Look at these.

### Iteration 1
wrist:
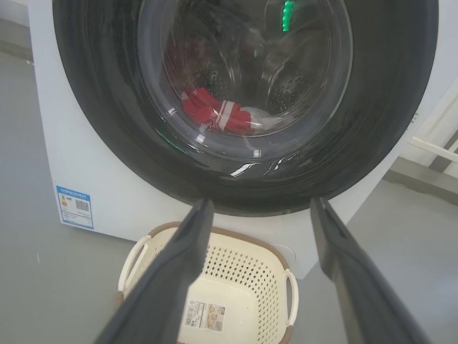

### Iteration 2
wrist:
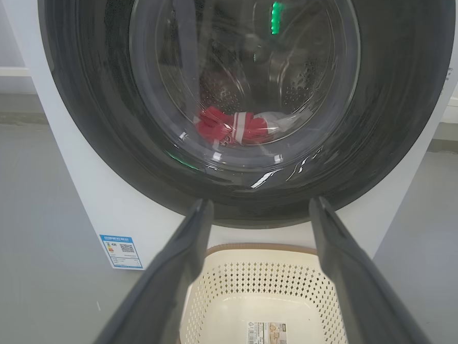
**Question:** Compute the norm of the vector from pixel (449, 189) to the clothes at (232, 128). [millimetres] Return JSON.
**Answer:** {"value_mm": 996}

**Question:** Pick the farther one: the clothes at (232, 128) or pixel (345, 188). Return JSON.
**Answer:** {"value": "clothes at (232, 128)"}

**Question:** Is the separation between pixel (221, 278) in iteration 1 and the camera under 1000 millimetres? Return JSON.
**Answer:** {"value": true}

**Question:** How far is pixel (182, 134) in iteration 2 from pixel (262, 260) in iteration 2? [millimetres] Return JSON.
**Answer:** {"value_mm": 305}

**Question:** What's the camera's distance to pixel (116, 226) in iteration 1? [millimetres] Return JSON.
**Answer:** {"value_mm": 594}

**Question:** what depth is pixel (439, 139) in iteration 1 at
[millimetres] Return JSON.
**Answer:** {"value_mm": 1304}

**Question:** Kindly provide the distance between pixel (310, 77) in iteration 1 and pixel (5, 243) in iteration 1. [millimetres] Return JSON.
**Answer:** {"value_mm": 705}

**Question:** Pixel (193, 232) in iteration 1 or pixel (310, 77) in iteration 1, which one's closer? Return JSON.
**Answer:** {"value": "pixel (193, 232) in iteration 1"}

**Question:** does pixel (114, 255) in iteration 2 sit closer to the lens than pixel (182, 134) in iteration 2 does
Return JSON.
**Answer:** {"value": false}

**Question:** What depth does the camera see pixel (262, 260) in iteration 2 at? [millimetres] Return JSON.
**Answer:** {"value_mm": 521}

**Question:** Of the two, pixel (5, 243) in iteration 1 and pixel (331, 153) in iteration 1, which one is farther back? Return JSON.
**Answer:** {"value": "pixel (5, 243) in iteration 1"}

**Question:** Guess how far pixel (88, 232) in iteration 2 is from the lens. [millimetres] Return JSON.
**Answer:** {"value_mm": 737}

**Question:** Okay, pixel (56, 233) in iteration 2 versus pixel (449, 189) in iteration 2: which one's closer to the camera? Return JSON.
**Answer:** {"value": "pixel (56, 233) in iteration 2"}

